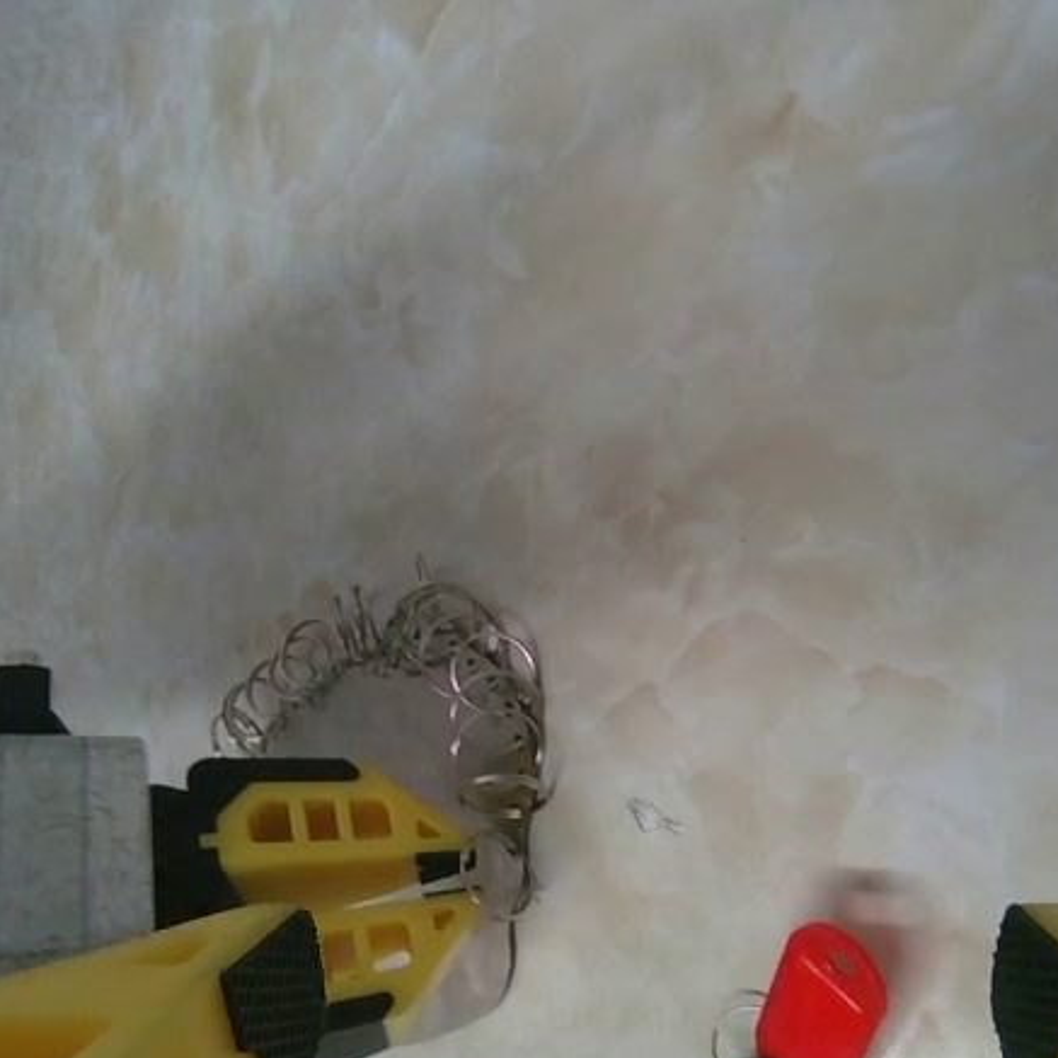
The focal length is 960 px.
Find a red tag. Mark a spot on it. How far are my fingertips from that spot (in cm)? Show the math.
Where the fingertips would meet: pixel (660, 951), depth ≈ 9.3 cm
Red tag: pixel (824, 1010), depth ≈ 17.8 cm
Forward = object depth - fingertip depth = 17.8 - 9.3 = 8.5 cm
Right of the fingertips ≈ 3.1 cm
Down from the fingertips ≈ 4.3 cm
Straight-line distance = √(forward² + right² + down²) = √(8.5² + 3.1² + 4.3²) = 10.0 cm
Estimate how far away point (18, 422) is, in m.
0.550
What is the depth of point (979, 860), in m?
0.168
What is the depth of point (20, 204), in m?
0.550
